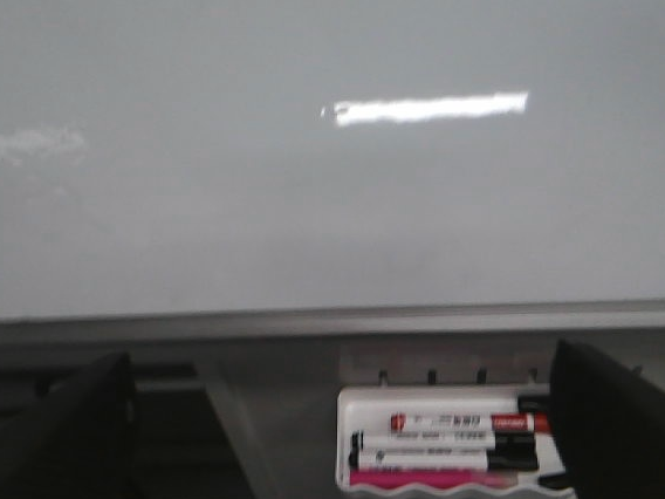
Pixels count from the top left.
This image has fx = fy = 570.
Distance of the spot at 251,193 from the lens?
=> around 36.2 cm
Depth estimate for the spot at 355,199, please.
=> around 35.5 cm
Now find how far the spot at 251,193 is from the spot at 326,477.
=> around 35.3 cm
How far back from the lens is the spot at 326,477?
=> around 59.1 cm
